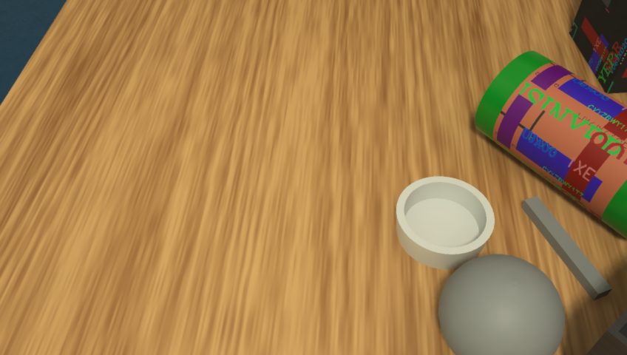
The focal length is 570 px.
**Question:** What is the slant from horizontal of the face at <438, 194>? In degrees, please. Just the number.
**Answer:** 83

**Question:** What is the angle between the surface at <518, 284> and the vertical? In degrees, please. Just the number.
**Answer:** 84

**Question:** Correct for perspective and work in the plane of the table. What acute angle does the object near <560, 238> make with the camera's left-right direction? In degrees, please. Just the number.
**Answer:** 69

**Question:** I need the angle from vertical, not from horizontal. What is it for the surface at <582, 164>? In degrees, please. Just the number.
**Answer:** 23

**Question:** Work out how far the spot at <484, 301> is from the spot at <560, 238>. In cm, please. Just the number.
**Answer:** 10.1

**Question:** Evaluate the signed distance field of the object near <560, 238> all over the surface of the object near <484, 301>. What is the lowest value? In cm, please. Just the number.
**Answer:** 4.0

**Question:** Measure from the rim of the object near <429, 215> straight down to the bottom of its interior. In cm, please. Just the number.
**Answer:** 1.4

